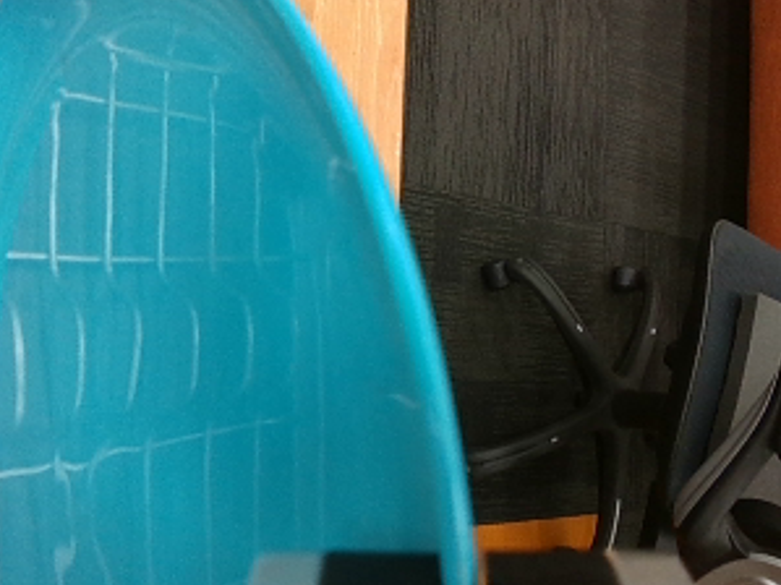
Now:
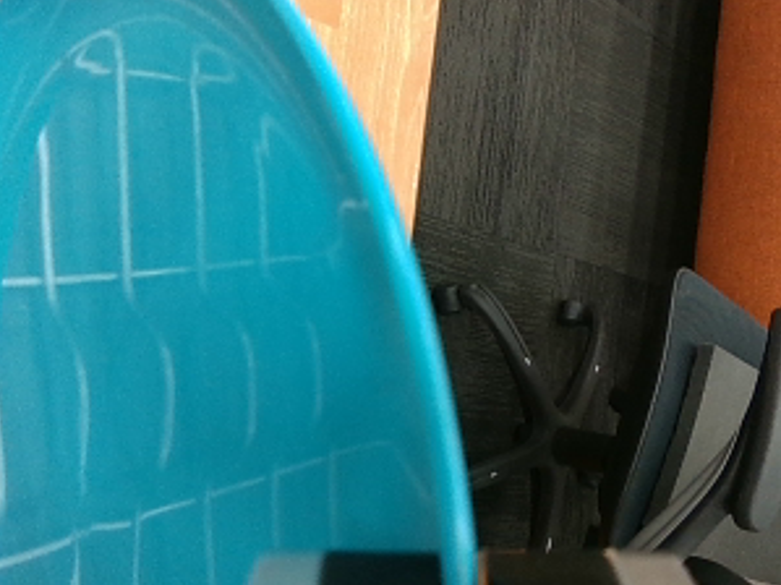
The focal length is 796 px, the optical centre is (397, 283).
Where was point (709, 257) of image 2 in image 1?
[760, 210]
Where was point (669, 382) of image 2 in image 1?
[715, 333]
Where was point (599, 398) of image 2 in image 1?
[659, 359]
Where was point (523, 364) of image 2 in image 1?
[576, 332]
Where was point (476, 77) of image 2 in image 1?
[506, 57]
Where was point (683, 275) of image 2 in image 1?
[720, 228]
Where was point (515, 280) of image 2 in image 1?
[564, 252]
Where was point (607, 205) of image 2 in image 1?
[653, 169]
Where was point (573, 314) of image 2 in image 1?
[626, 280]
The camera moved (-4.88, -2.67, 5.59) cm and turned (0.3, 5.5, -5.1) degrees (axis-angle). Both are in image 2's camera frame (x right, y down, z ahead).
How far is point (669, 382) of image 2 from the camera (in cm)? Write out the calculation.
Match in image 1: (715, 333)
Lens distortion: small
With the camera's turn undone = (715, 333) rotated by (-0.3, -5.5, 5.1) degrees = (624, 359)
Shift in x = 624 - 669 = -45 px
Pixels from centre = 624 - 397 = 227 px
Depth = (focal length * move right - pixels from centre * move ahead) / shift = (796 * (-4.88) - 227 * 5.59) / (-45) = (-3884.48 - 1268.93) / (-45) = -5153.41 / (-45) = 114.5 cm
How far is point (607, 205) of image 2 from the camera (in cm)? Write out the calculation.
Match in image 1: (653, 169)
Lens distortion: small
With the camera's turn undone = (653, 169) rotated by (-0.3, -5.5, 5.1) degrees = (580, 195)
Shift in x = 580 - 607 = -27 px
Pixels from centre = 580 - 397 = 183 px
Depth = (focal length * move right - pixels from centre * move ahead) / shift = (796 * (-4.88) - 183 * 5.59) / (-27) = (-3884.48 - 1022.97) / (-27) = -4907.45 / (-27) = 181.8 cm
